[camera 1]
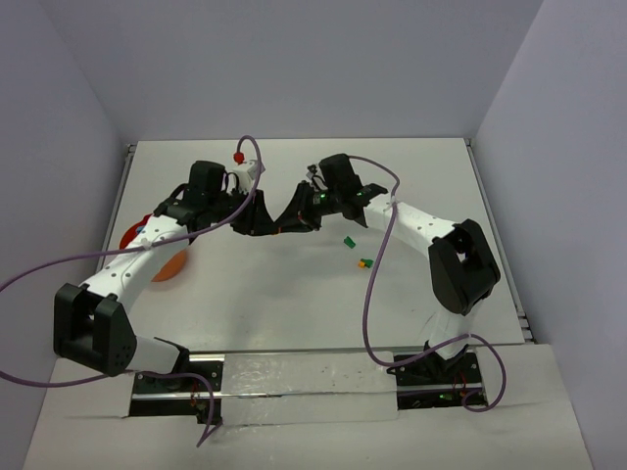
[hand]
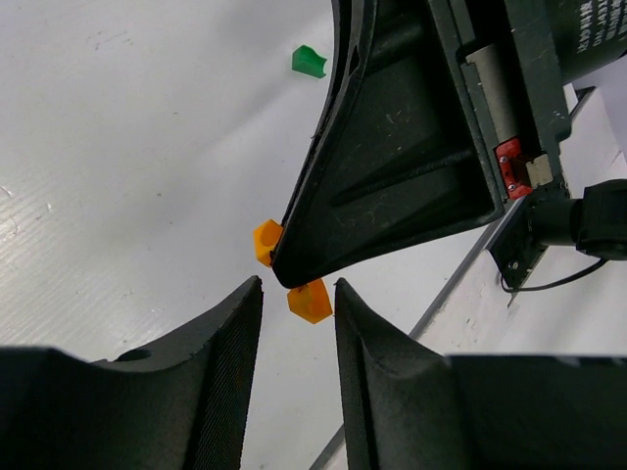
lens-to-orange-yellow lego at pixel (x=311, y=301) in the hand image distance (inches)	5.8
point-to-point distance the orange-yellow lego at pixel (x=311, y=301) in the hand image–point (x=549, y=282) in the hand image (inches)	22.6
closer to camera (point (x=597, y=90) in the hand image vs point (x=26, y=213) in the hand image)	point (x=26, y=213) in the hand image
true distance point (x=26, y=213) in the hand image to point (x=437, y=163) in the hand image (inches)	10.2
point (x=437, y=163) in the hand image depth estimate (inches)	4.8
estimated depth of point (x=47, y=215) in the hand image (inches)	10.0
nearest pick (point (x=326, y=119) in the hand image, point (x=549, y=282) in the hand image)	point (x=326, y=119) in the hand image
